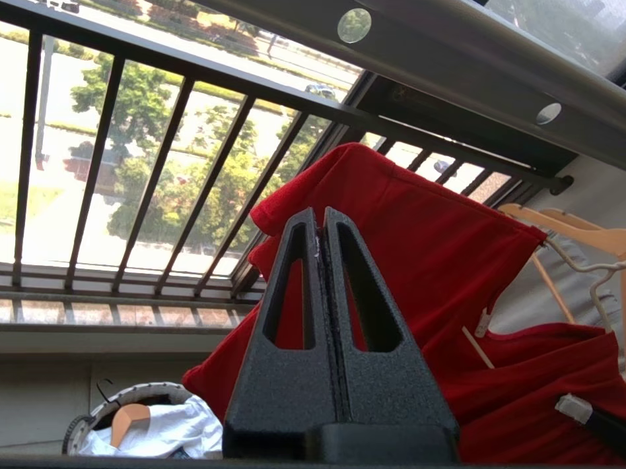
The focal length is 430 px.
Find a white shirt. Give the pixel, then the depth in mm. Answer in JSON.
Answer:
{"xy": [168, 429], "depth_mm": 1065}

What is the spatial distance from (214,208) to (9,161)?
0.496 meters

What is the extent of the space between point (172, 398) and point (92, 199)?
1.908 feet

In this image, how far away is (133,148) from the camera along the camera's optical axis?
966mm

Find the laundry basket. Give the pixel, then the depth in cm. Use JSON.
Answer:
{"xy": [135, 396], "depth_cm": 108.8}

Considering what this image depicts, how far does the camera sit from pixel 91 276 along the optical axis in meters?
1.217

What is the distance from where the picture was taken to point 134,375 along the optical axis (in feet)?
4.501

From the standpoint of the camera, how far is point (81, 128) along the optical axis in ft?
2.929

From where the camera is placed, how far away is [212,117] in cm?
96.6

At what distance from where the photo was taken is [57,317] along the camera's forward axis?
114.0 cm

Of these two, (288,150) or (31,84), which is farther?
(288,150)

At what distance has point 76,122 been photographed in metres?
0.879

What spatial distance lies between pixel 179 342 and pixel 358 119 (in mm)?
960

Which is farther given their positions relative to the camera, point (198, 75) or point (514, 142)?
point (514, 142)

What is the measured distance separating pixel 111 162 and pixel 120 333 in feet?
1.811

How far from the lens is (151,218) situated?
113.9 centimetres

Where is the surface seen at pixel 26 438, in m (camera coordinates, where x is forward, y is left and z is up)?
(1.119, 0.795, -0.566)

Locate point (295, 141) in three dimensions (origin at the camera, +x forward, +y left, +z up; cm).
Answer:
(111.7, 4.7, 24.1)

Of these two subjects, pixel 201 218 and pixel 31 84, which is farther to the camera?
pixel 201 218
